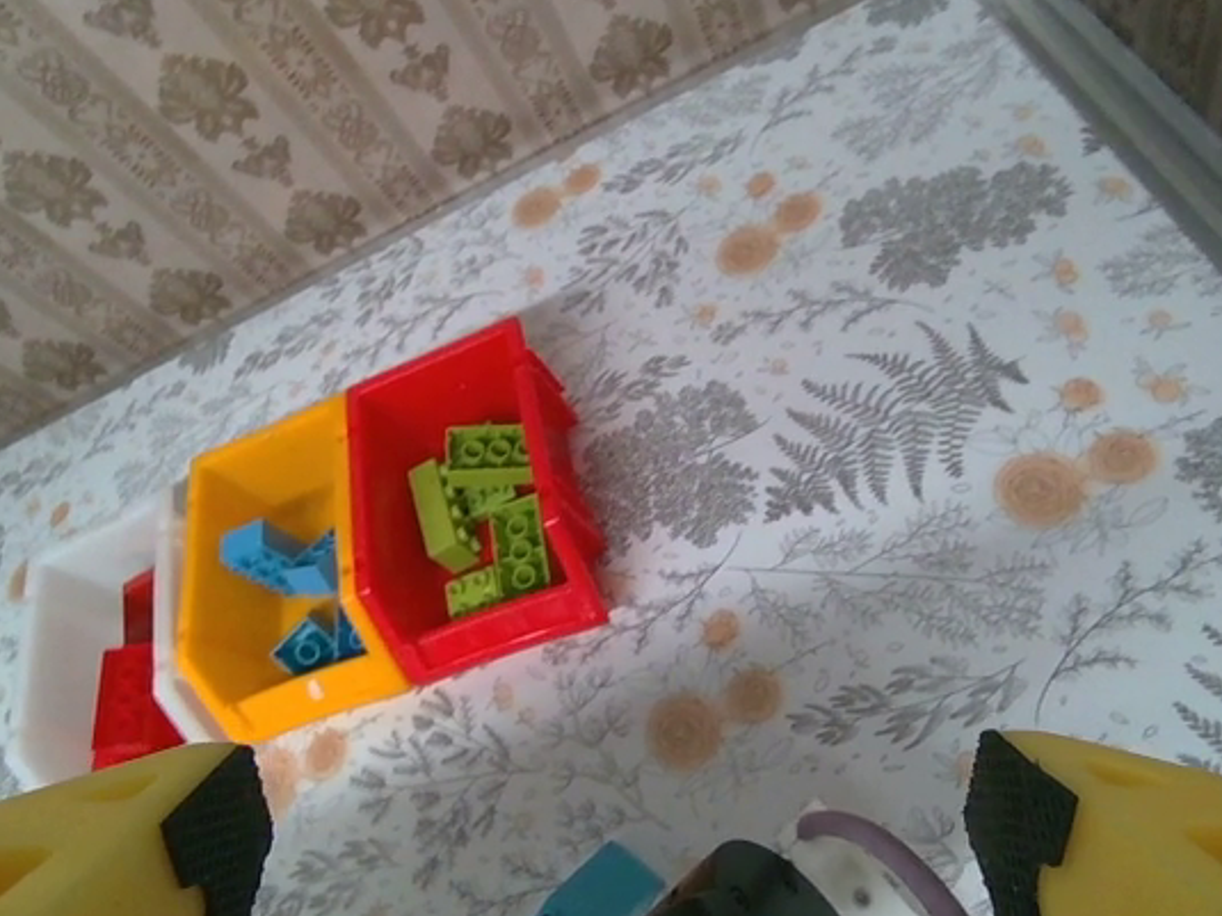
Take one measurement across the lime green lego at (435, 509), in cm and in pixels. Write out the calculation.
True size ≈ 6.9 cm
Edge pixels: (417, 467), (462, 569)
Apparent size = √((462 - 417)² + (569 - 467)²) = 111 px
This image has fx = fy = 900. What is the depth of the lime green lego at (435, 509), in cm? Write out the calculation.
Depth = focal length · true size / apparent size = 900 · 6.9 / 111 = 55.9 cm
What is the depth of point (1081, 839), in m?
0.074
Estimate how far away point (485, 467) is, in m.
0.541
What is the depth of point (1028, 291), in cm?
49.4
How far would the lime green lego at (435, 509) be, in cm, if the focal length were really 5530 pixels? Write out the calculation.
Depth = focal length · true size / apparent size = 5530 · 6.9 / 111 = 343.8 cm
